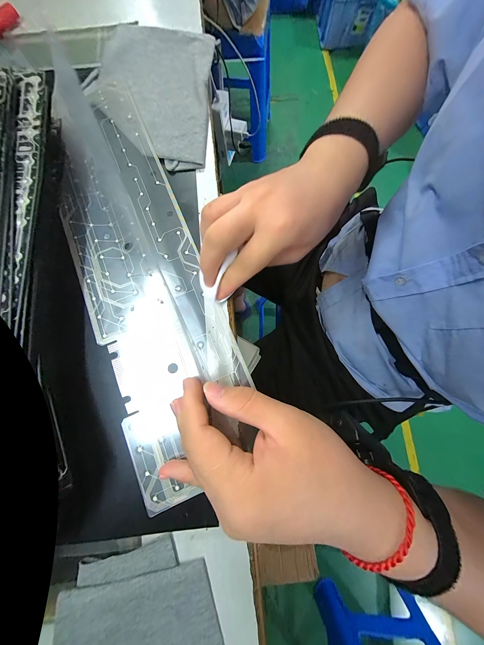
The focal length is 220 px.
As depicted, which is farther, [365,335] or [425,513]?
[365,335]

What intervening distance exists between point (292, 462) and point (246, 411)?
0.118 ft

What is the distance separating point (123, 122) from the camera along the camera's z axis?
0.754 ft

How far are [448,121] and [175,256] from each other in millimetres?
258

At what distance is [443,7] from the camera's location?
0.589 ft

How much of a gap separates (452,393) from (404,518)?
145 millimetres

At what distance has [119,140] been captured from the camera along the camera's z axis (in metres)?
0.229

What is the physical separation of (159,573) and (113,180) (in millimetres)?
338

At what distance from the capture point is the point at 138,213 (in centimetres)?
21.6

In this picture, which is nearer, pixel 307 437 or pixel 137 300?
pixel 307 437

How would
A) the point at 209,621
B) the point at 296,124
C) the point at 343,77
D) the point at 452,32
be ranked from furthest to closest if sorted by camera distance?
the point at 343,77 → the point at 296,124 → the point at 452,32 → the point at 209,621

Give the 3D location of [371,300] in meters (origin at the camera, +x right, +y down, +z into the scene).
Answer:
(0.159, -0.027, 0.263)

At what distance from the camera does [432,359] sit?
0.752ft

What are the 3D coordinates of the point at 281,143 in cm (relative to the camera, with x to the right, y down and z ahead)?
(26.3, -119.2, 143.2)

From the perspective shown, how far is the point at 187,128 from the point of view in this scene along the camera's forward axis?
230mm

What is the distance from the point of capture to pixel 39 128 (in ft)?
0.598

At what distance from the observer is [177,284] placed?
200 millimetres

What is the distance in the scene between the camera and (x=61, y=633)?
141 mm

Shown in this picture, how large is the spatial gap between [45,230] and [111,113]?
0.149m

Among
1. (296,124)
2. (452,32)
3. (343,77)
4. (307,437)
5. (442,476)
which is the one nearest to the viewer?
(307,437)

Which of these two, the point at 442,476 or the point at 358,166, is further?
the point at 442,476

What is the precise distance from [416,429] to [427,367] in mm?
200

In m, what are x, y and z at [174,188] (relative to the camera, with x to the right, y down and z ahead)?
(-0.070, -0.138, 0.222)
